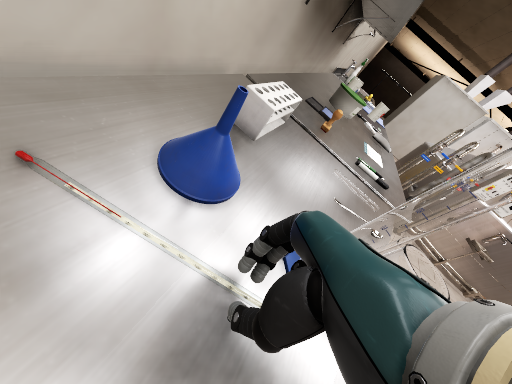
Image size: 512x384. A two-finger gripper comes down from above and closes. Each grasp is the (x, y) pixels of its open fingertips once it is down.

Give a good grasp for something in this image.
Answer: [[217, 113], [240, 125]]

